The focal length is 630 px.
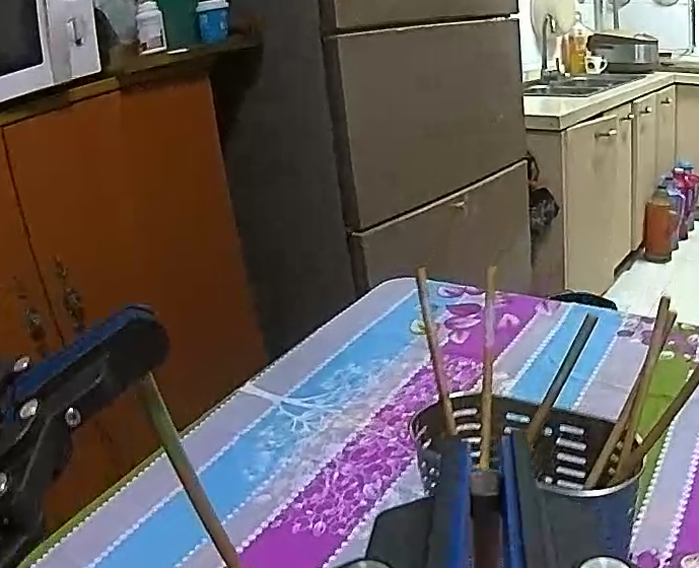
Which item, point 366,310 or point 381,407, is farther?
point 366,310

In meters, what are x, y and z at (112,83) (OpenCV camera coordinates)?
(-0.406, -0.326, 0.947)

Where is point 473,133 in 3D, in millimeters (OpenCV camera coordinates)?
(249, -314, 1248)

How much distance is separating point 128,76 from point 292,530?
791mm

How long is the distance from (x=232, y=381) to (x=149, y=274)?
1.006 ft

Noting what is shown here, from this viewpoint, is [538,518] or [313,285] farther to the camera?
[313,285]

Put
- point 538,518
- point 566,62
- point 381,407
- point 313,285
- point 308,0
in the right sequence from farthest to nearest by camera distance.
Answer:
1. point 566,62
2. point 313,285
3. point 308,0
4. point 381,407
5. point 538,518

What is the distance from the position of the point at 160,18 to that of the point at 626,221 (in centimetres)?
201.7

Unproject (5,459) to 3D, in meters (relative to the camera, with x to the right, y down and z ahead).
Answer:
(-0.095, 0.045, 0.145)

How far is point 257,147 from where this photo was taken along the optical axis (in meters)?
1.221

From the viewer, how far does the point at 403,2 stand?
102.8cm

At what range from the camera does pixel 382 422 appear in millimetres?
632

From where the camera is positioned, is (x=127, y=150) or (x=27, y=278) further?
(x=127, y=150)

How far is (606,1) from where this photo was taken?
3048 mm

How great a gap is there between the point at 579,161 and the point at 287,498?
1.651 meters

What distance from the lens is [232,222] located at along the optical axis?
1.199m

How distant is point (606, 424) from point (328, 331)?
505mm

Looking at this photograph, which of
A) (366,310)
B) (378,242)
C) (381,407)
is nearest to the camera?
(381,407)

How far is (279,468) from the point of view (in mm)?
595

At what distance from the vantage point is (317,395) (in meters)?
0.699

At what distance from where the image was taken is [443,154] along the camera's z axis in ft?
3.910

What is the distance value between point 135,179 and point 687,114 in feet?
8.882

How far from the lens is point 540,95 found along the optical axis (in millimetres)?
2118
